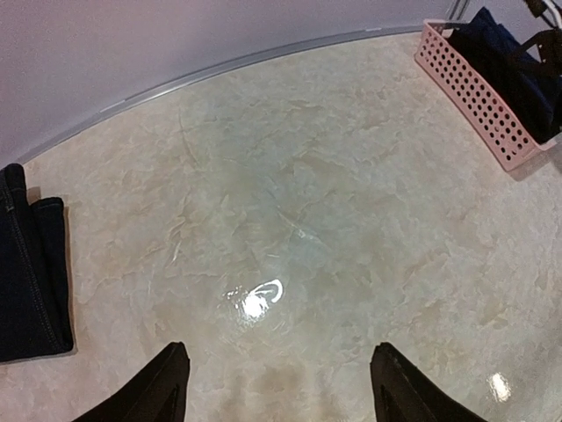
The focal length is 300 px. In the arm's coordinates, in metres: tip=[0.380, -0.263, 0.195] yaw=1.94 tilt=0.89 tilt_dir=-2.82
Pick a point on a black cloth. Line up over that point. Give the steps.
Black cloth: at (33, 281)
Going straight down, the gripper lands at: (268, 349)
Offset right in the image ~ -0.253 m
Offset up in the image ~ 0.039 m
Image right, in the arm's axes = (cos(yaw), sin(yaw)) = (cos(1.94), sin(1.94)) = (-0.361, 0.933)
Image up, in the arm's axes = (-sin(yaw), cos(yaw)) = (-0.933, -0.361)
Move = offset right * image right + offset up * image up = -0.253 * (-0.361, 0.933) + 0.039 * (-0.933, -0.361) = (0.055, -0.250) m
Goal = tip + move = (0.380, -0.263) + (0.055, -0.250) = (0.435, -0.513) m
Length of the move = sqrt(0.055**2 + (-0.250)**2) = 0.256 m
Lined up to begin with (within 0.02 m)? 0.256 >= 0.02, so no
